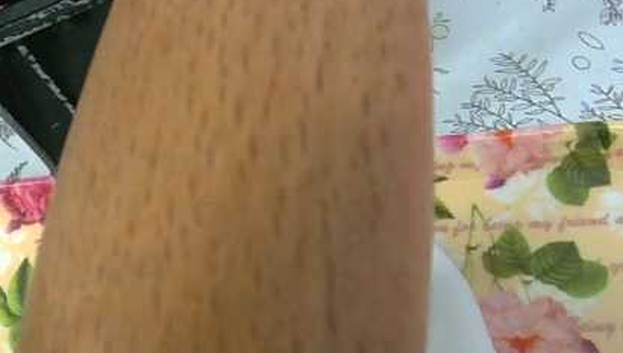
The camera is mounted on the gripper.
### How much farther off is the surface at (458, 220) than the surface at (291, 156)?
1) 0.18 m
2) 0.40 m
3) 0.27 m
1

